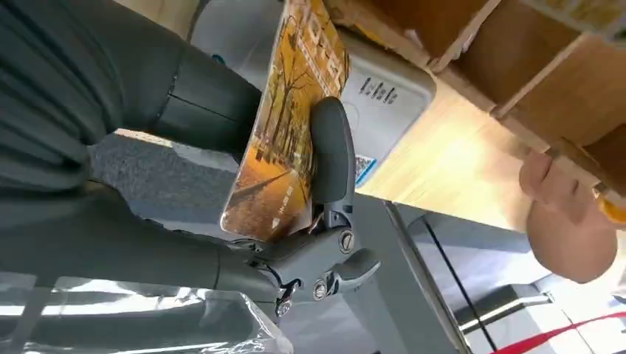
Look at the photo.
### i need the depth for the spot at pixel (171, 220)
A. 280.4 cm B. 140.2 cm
B. 140.2 cm

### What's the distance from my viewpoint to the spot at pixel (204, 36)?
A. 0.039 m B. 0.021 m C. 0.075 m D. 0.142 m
D. 0.142 m

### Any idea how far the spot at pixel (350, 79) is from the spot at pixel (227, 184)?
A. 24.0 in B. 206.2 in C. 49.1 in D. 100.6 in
C. 49.1 in

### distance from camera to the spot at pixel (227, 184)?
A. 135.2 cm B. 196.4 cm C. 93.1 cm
A. 135.2 cm

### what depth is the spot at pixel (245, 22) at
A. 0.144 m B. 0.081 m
A. 0.144 m

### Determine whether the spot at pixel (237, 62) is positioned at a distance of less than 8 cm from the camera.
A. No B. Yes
A. No

